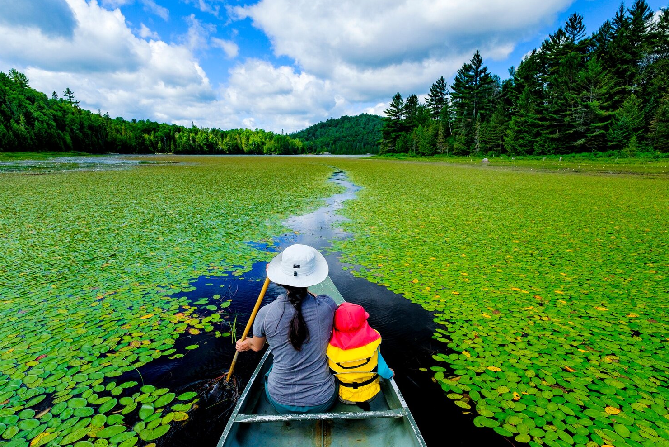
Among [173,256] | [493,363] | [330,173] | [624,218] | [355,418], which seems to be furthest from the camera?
[330,173]

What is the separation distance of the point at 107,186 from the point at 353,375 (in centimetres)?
1676

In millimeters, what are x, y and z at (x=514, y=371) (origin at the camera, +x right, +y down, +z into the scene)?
(1668, 1368, 2759)

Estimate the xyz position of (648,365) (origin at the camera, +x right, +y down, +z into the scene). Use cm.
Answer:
(292, 131, 277)

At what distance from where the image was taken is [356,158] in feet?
242

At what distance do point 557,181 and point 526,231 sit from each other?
1270 cm

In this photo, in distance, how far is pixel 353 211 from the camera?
388 inches

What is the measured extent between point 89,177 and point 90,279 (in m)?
17.4

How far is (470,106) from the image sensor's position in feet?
167

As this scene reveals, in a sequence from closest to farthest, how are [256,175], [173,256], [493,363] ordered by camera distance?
1. [493,363]
2. [173,256]
3. [256,175]

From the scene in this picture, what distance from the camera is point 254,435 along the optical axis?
196 cm

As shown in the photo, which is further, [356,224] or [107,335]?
[356,224]

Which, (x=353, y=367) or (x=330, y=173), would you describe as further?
(x=330, y=173)

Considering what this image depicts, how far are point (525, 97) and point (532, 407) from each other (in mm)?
47431

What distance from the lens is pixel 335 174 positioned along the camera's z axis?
24990 millimetres

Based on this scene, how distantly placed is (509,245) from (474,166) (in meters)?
28.5

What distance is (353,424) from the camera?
205cm

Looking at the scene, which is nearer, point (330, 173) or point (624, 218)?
point (624, 218)

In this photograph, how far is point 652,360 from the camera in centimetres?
284

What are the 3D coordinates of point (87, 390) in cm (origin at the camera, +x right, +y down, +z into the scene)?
(-212, 143, 254)

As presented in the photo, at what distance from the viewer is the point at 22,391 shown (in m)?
2.49

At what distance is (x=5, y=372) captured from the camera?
269 cm

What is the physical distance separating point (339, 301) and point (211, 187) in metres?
13.1
